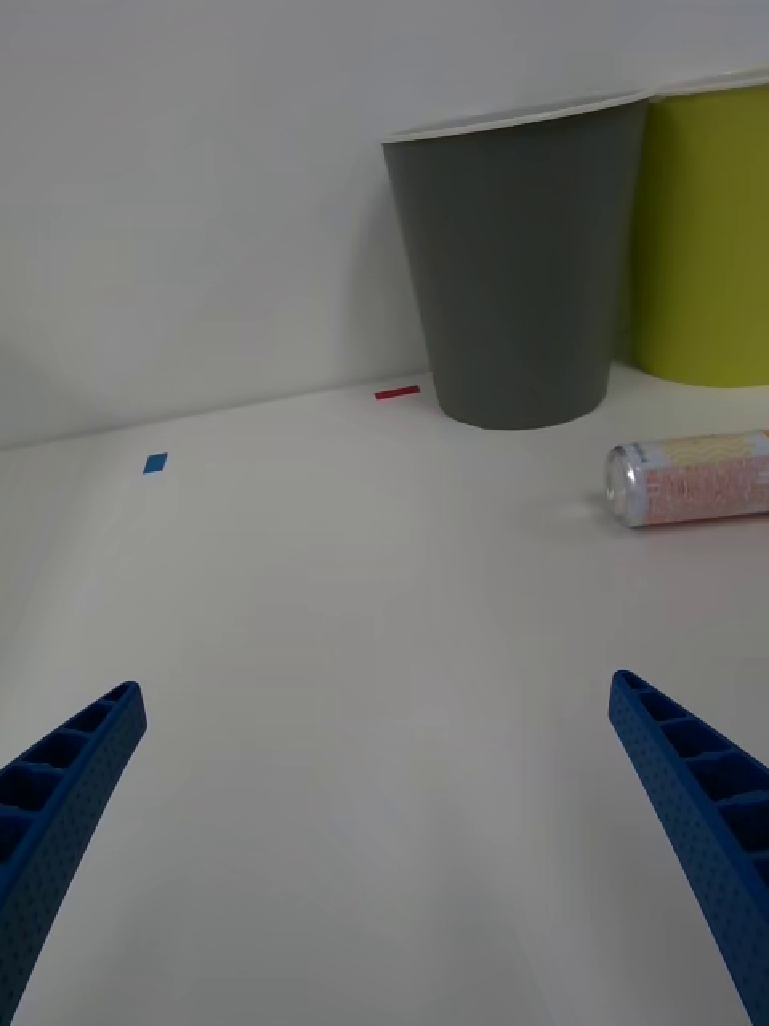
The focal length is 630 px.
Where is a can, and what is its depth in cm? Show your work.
Position in the image: (694, 481)
Edge pixels: (684, 437), (692, 522)
Size in pixels = sqrt((692 - 684)**2 + (522 - 437)**2) = 85 px
Actual size ~ 5.3 cm
Distance from the camera = focal length * actual size / size in pixels = 630 * 5.3 / 85 = 39.3 cm
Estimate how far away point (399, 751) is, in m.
0.29
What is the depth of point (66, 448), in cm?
64.4
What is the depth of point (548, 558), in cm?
39.4
